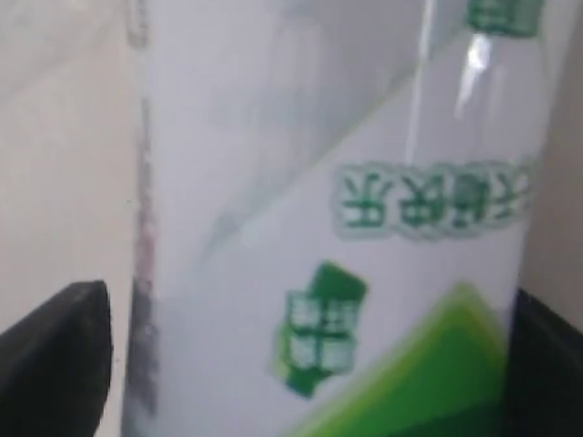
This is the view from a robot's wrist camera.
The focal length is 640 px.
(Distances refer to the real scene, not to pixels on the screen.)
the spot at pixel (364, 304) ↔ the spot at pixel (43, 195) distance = 11.0 cm
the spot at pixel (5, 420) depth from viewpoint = 8.3 cm
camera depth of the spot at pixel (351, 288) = 7.5 cm
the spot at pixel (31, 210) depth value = 16.1 cm
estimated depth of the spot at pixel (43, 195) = 15.9 cm
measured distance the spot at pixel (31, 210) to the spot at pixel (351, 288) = 11.3 cm
